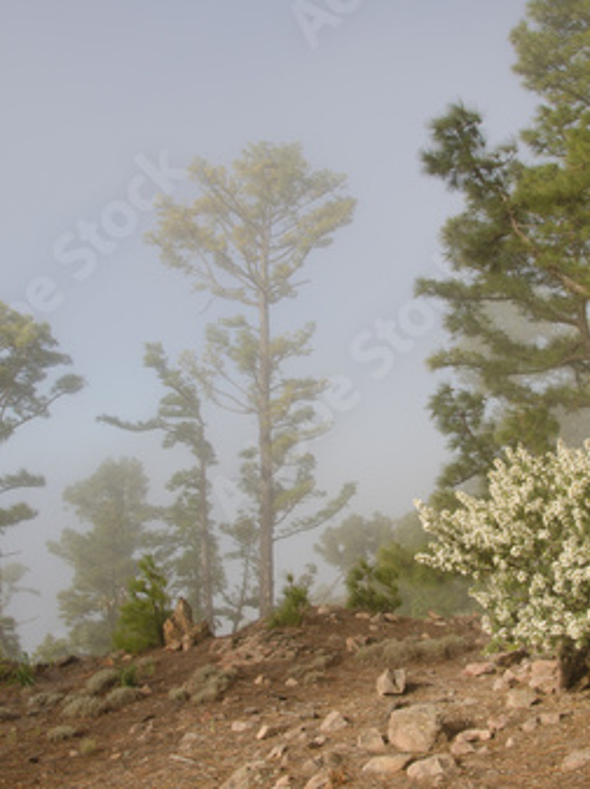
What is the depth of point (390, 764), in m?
3.997
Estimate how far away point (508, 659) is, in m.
6.113
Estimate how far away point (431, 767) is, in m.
3.816
